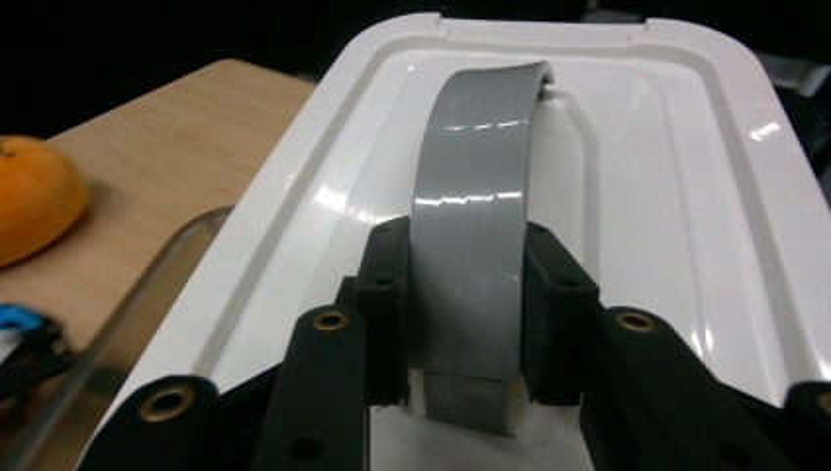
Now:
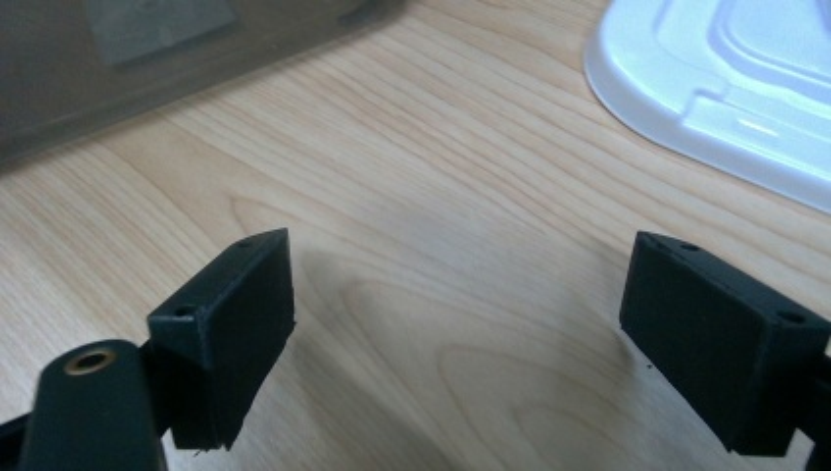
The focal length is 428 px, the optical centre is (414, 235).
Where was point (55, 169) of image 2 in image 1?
out of view
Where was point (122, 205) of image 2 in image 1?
out of view
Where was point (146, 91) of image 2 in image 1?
out of view
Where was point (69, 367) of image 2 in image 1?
on the gripper
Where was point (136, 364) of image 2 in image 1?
on the gripper
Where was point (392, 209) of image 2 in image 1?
out of view
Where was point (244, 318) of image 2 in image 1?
on the gripper
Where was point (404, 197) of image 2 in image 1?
out of view
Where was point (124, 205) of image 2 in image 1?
out of view
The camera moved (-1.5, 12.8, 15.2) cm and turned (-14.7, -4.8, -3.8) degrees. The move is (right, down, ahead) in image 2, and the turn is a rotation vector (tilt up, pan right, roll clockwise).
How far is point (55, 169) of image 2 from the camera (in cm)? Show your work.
In image 1: out of view, so can't triangulate
Depth ≈ 13.5 cm
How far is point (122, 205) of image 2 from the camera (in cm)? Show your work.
In image 1: out of view, so can't triangulate
Depth ≈ 12.8 cm
